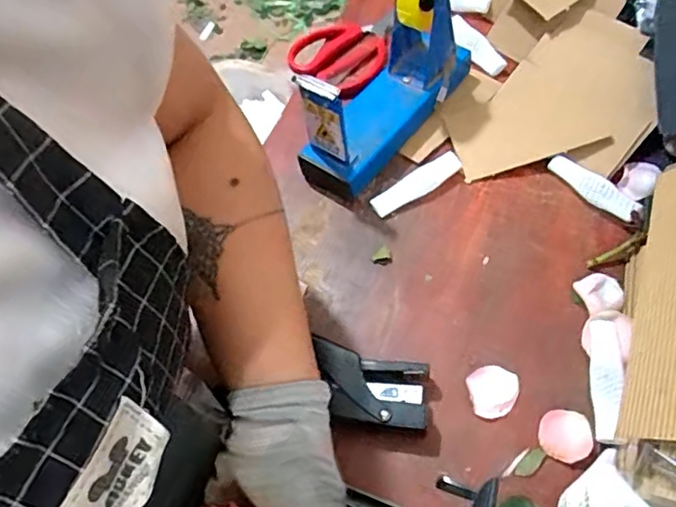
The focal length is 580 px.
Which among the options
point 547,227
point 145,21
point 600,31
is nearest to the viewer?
point 145,21

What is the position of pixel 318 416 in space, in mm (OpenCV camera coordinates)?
(-10, 93, 339)

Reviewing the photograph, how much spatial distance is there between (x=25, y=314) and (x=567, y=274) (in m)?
0.405

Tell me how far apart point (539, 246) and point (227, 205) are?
0.924ft

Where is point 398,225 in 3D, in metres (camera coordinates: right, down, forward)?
(0.055, -0.025, 0.517)

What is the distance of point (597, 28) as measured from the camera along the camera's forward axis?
1.840 ft

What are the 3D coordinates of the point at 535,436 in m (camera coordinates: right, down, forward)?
(0.141, 0.130, 0.411)

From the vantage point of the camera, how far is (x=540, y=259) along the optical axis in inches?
19.30

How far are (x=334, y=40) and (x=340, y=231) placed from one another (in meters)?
0.263

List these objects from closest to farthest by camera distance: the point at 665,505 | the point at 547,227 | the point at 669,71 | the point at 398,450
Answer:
1. the point at 665,505
2. the point at 398,450
3. the point at 547,227
4. the point at 669,71

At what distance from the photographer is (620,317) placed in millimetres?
441

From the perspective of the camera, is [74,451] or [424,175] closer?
[74,451]

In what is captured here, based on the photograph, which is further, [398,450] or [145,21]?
[398,450]

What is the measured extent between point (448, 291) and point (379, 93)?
8.51 inches

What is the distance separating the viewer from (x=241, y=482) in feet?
1.076

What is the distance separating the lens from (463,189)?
53.4 cm

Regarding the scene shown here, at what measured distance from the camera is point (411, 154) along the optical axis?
55.3cm

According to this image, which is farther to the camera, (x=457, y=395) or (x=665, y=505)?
(x=457, y=395)

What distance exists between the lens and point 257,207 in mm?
354

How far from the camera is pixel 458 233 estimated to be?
1.689ft

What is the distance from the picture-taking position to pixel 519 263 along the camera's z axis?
0.491m

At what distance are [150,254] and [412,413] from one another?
246mm

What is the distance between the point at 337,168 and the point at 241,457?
269 millimetres
